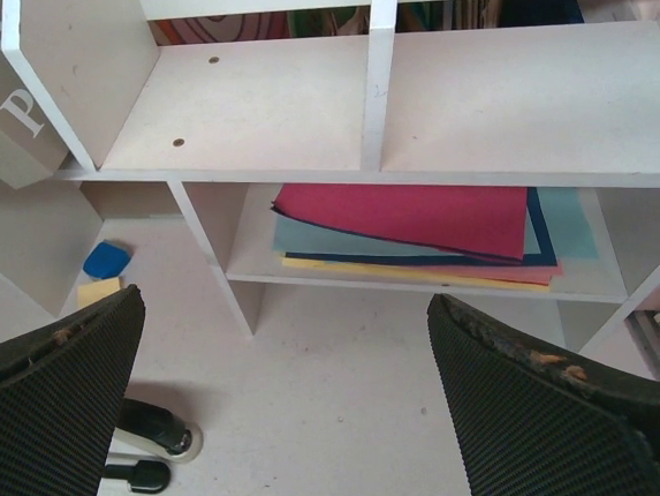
Compared with the jaws, the bookshelf at (381, 106) is off to the right.
The bookshelf at (381, 106) lies ahead of the gripper tips, along the gripper axis, by 5 inches.
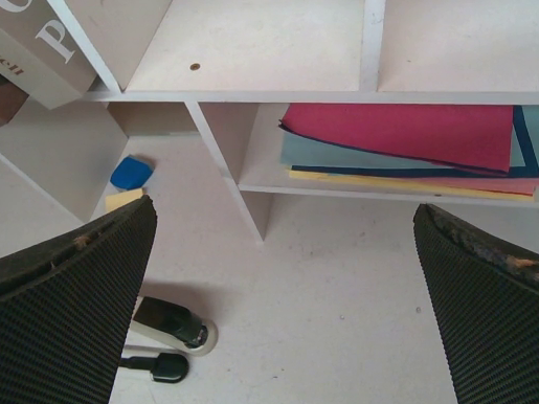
Compared with the jaws, the bookshelf at (512, 31) is off to the right.
The bookshelf at (512, 31) lies ahead of the gripper tips, along the gripper axis, by 6 inches.
